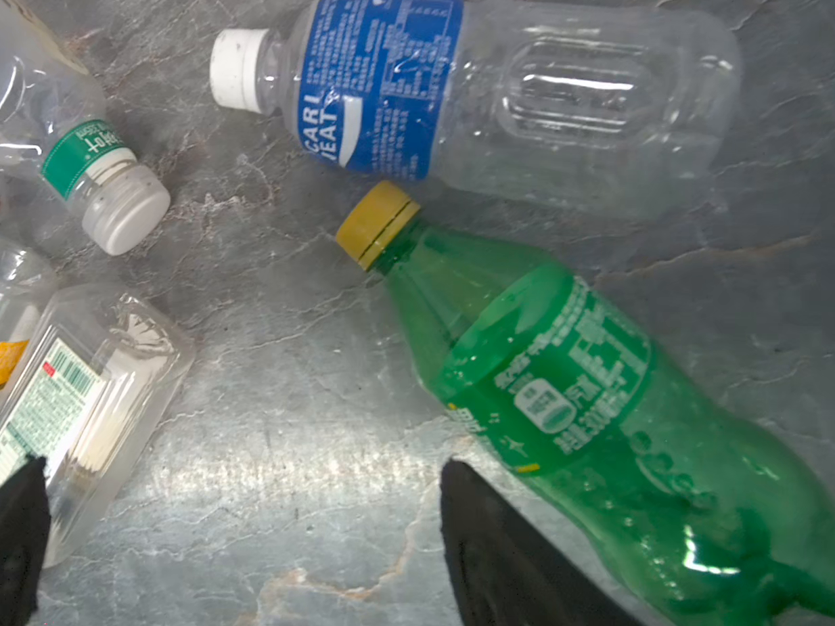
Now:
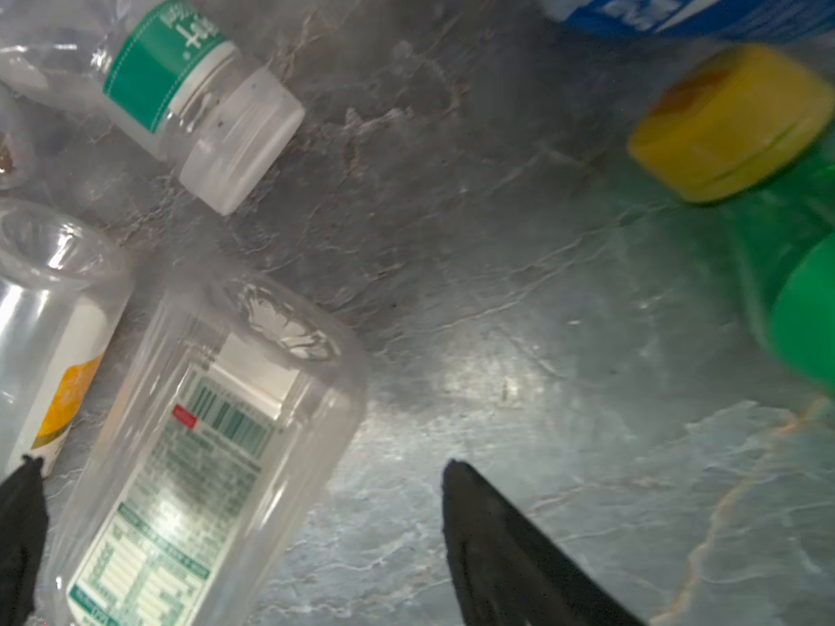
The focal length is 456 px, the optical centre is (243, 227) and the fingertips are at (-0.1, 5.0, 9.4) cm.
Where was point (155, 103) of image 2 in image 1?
[68, 182]
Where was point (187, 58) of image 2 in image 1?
[88, 158]
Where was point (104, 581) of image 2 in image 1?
out of view
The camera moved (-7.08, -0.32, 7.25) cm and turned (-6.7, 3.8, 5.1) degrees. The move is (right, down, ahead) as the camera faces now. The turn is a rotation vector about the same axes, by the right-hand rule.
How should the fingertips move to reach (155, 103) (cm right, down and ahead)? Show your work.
In image 1: (68, 182)
Lens distortion: small
Without the rotation = (68, 182) rotated by (6.7, -3.8, -5.1) degrees = (23, 143)
Parallax in x = 23 - 155 = -132 px
Pixels from centre = 23 - 243 = -220 px
Depth = (focal length · move right - pixels from centre · move ahead) / parallax = (456 · (-7.08) - (-220) · 7.25) / (-132) = (-3228.48 - (-1595)) / (-132) = -1633.48 / (-132) = 12.4 cm
Right of the camera ≈ -2.4 cm
Down from the camera ≈ -3.1 cm
From the fingertips = (right, down, depth) - fingertips = (-2.4, -3.1, 12.4) - (-0.1, 5.0, 9.4) = (-2.3, -8.1, 3.0) cm
Between the fingers? no
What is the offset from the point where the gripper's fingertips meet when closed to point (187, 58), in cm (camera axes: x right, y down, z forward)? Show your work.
In image 1: (88, 158)
Lens distortion: small
Without the rotation = (88, 158) rotated by (6.7, -3.8, -5.1) degrees = (41, 116)
Parallax in x = 41 - 187 = -146 px
Pixels from centre = 41 - 243 = -202 px
Depth = (focal length · move right - pixels from centre · move ahead) / parallax = (456 · (-7.08) - (-202) · 7.25) / (-146) = (-3228.48 - (-1464.5)) / (-146) = -1763.98 / (-146) = 12.1 cm
Right of the camera ≈ -1.5 cm
Down from the camera ≈ -4.2 cm
From the fingertips = (right, down, depth) - fingertips = (-1.5, -4.2, 12.1) - (-0.1, 5.0, 9.4) = (-1.4, -9.2, 2.7) cm
Between the fingers? no
